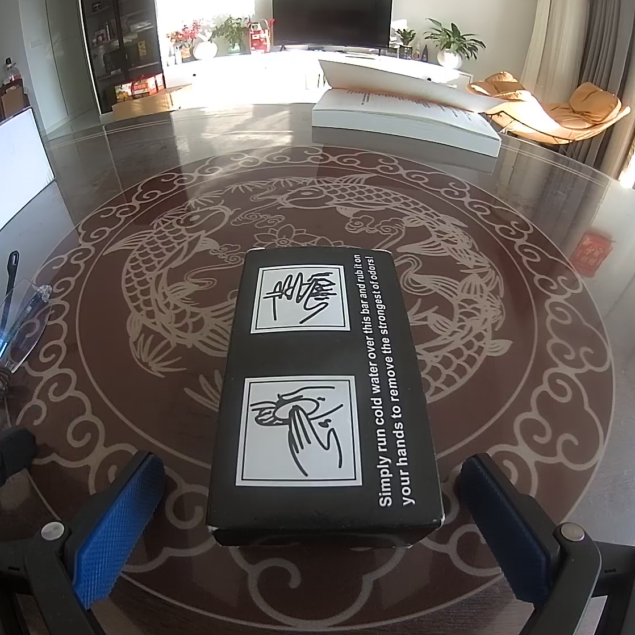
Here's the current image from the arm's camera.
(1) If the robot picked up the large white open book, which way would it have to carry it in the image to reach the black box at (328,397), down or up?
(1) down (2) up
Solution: (1)
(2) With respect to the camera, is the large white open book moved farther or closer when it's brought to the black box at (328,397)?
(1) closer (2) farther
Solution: (1)
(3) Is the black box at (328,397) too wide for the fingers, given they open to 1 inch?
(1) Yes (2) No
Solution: (1)
